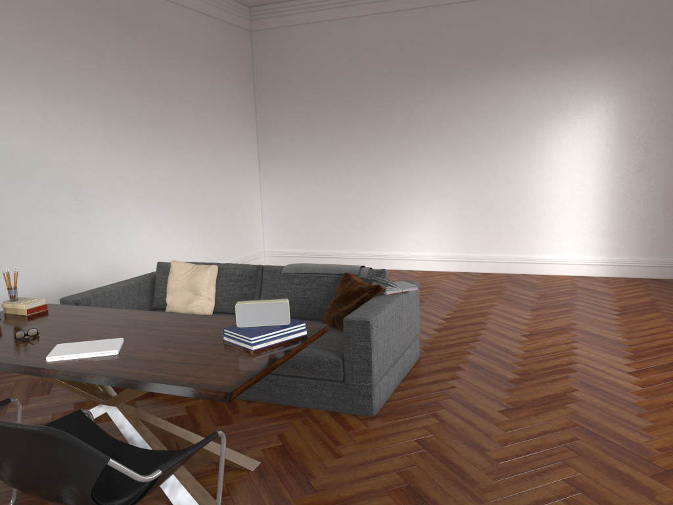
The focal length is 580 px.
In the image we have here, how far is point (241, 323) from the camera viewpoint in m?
2.99

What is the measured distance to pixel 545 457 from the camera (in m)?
3.17

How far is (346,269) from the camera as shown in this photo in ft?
15.3

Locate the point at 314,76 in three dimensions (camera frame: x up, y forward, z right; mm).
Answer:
(2817, 8706, -329)

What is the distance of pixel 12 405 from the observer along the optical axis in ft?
13.7

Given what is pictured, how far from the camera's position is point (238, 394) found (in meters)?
2.34

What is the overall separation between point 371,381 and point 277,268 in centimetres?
157

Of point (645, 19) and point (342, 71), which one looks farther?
point (342, 71)

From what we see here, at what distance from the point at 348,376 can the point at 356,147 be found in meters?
5.47

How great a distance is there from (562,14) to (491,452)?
6181mm

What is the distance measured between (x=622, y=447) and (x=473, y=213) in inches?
207

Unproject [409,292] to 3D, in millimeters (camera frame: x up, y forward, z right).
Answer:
(-209, 4495, 565)

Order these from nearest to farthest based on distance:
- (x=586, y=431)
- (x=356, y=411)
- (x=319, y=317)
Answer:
1. (x=586, y=431)
2. (x=356, y=411)
3. (x=319, y=317)

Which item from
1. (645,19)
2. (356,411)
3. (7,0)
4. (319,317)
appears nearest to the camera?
(356,411)

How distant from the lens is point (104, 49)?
6217 millimetres

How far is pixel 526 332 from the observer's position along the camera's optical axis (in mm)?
5416

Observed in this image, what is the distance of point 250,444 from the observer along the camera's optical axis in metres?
3.46

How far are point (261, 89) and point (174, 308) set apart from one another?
5068 mm

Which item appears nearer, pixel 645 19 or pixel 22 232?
pixel 22 232

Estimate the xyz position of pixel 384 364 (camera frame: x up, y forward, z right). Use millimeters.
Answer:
(-672, 3942, 327)

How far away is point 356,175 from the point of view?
873cm

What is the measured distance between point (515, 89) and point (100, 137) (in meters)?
5.18

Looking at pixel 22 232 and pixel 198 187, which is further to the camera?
pixel 198 187
